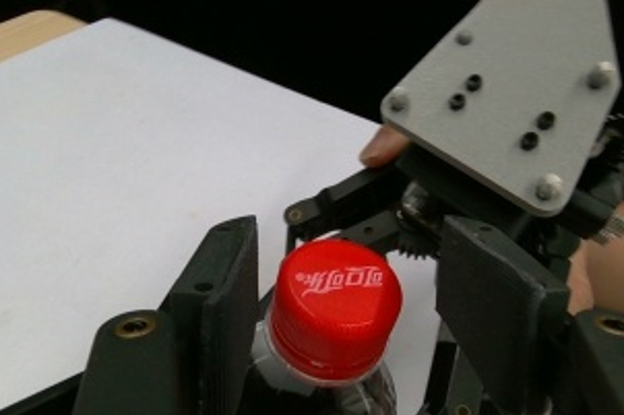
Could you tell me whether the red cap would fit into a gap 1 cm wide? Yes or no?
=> No.
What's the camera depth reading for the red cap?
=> Depth: 10 cm.
